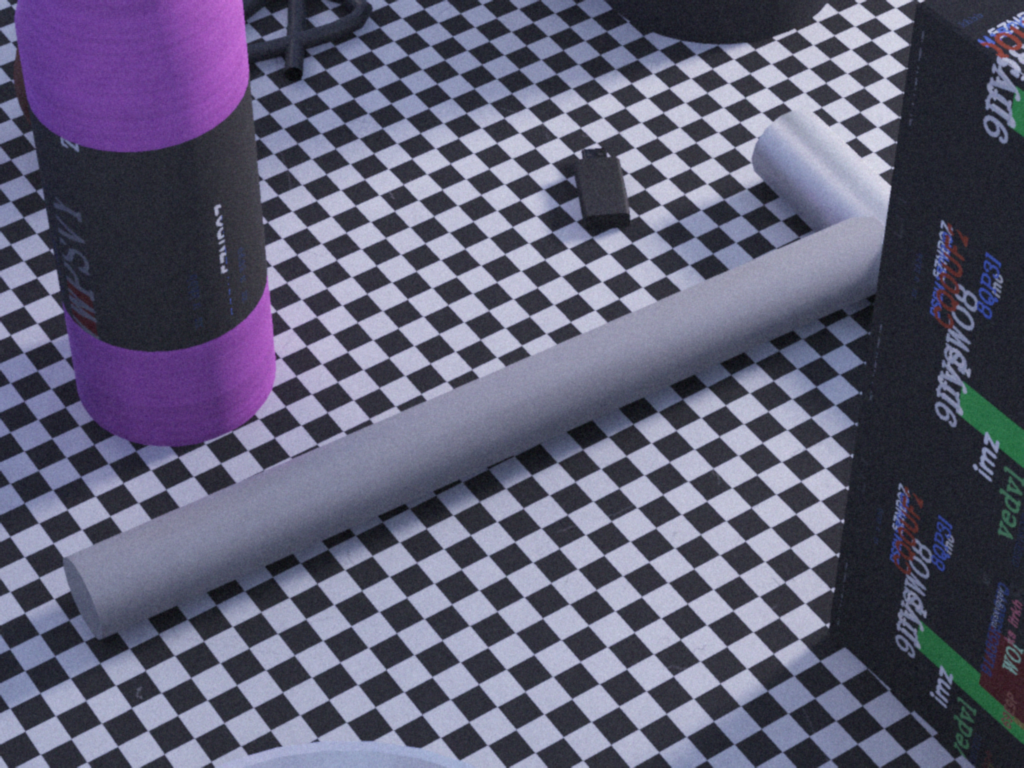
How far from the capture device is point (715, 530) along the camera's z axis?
2.476 feet

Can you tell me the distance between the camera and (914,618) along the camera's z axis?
0.688 metres

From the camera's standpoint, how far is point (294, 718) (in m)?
0.709

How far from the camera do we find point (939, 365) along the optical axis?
0.626 metres

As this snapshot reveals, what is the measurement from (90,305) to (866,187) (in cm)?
24.3

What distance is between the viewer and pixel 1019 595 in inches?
25.30

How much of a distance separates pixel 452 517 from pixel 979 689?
164mm

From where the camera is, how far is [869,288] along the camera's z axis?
805mm

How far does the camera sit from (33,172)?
860 millimetres

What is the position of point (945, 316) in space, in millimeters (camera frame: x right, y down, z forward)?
(101, -16, 615)

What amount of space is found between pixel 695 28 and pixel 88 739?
34.1cm

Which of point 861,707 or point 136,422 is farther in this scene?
point 136,422

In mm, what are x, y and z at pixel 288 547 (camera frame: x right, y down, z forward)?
(-62, 45, 734)

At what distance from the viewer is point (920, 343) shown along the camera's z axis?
2.060 ft

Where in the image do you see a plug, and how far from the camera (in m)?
[601, 190], 0.844 m

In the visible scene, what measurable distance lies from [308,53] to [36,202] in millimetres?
112

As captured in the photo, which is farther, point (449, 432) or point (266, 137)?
point (266, 137)
